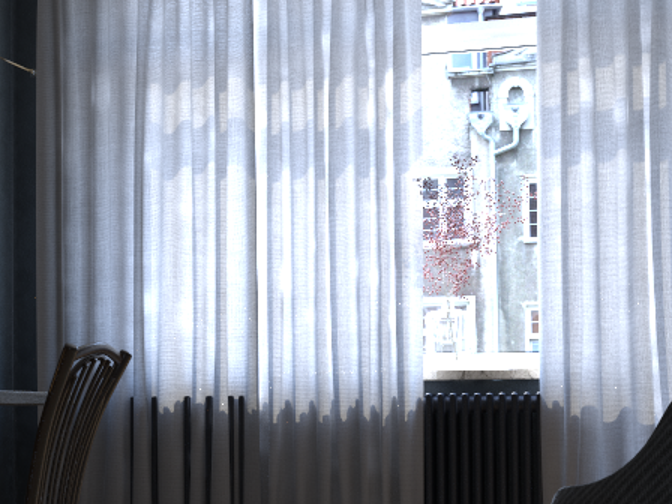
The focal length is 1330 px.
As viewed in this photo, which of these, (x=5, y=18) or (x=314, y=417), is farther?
(x=5, y=18)

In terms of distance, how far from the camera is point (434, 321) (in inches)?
208

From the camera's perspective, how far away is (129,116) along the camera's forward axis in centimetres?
550

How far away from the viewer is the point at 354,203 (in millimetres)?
5238

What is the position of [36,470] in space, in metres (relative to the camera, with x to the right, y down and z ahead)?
(-0.58, 0.42, 2.53)

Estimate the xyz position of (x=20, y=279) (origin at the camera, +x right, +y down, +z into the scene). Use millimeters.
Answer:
(-1363, 116, 5674)

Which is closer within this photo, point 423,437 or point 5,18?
point 423,437

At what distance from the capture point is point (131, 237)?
5.44m

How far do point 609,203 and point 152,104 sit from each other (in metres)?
1.87

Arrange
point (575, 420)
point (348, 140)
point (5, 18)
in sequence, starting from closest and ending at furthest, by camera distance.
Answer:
point (575, 420)
point (348, 140)
point (5, 18)

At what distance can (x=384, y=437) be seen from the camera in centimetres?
505

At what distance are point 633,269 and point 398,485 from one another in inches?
46.6

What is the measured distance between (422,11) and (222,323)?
61.2 inches

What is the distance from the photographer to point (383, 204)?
5154 mm

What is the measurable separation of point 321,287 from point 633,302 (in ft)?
3.80

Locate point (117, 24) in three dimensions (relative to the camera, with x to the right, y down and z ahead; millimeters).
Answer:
(-898, -929, 5511)

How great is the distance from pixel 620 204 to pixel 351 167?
1.02 metres

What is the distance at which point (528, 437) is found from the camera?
5.01 meters

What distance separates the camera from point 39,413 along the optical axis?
538 centimetres

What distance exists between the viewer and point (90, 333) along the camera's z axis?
5397mm

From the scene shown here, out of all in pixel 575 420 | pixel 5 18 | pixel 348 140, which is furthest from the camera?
pixel 5 18

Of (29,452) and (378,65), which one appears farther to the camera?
(29,452)

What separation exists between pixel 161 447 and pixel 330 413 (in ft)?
2.32
